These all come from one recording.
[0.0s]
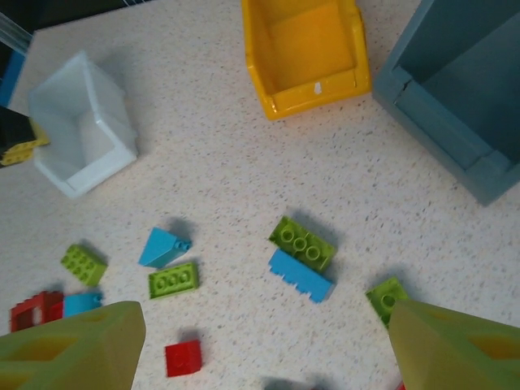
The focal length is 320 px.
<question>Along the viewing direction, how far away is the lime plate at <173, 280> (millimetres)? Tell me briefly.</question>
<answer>About 382 millimetres.</answer>
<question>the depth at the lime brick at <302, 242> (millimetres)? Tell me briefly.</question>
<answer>Roughly 329 millimetres.</answer>
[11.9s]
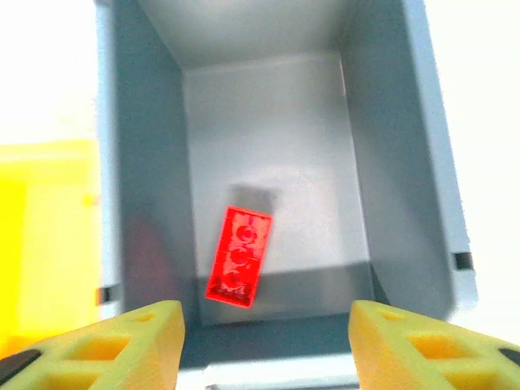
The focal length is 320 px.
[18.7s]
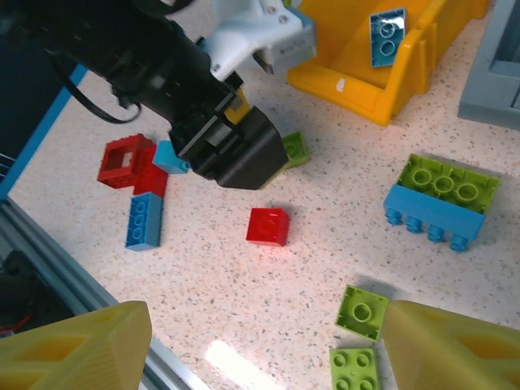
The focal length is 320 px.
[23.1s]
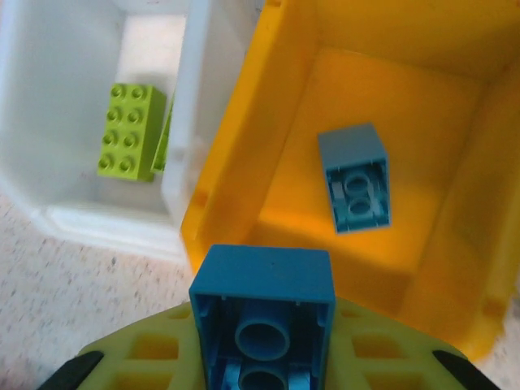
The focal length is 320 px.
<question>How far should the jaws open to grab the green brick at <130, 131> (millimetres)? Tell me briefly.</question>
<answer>About 36 millimetres, judging by the image.</answer>
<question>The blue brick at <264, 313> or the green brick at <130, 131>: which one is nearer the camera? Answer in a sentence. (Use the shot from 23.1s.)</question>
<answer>The closer one is the blue brick.</answer>
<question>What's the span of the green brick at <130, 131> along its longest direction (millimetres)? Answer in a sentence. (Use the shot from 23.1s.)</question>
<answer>I make the green brick at <130, 131> about 62 millimetres.</answer>
